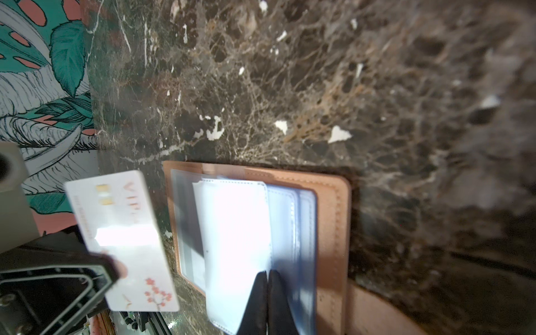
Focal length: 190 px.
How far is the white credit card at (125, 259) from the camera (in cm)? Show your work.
Real span ≈ 8.6 cm
Endpoints: (102, 175), (140, 311)
Apparent span = √((140 − 102)² + (311 − 175)²) = 141 px
Distance from the camera = focal length × real span / apparent span = 190 × 8.6 / 141 = 11.6 cm
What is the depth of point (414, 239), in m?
0.061
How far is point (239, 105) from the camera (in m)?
0.110
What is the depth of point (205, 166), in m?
0.131
